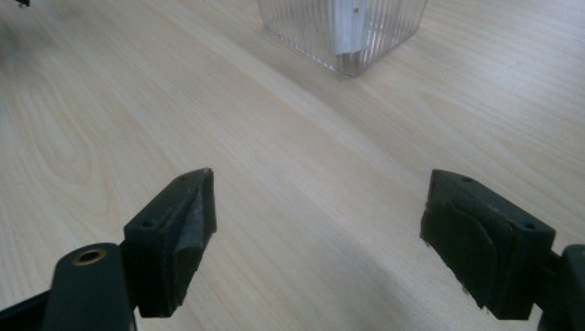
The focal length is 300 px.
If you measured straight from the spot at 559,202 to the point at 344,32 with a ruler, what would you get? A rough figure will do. ~14 cm
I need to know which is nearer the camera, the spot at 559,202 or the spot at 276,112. the spot at 559,202
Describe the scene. Two black gripper fingers reach in from the lower corners over a pale surface with a wood-like grain. At the top, a clear ribbed container with something whitish in it is partly cut off by the edge of the photo. A small dark object is just visible in the top left corner.
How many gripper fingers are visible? Two
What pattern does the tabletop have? Wood grain
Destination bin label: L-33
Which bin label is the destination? The destination bin label is L-33.
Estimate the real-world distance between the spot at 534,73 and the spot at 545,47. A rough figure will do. ~3 cm
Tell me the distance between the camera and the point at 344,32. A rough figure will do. ~18 cm
